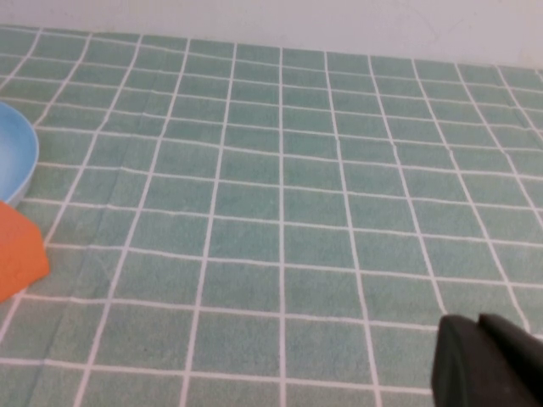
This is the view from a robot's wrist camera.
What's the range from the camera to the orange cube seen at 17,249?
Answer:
about 0.285 m
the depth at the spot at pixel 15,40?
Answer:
about 0.521 m
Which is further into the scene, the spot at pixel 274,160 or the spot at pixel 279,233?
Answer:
the spot at pixel 274,160
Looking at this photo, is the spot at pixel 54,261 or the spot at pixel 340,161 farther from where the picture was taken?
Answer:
the spot at pixel 340,161
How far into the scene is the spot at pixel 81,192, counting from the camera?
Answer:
about 0.371 m
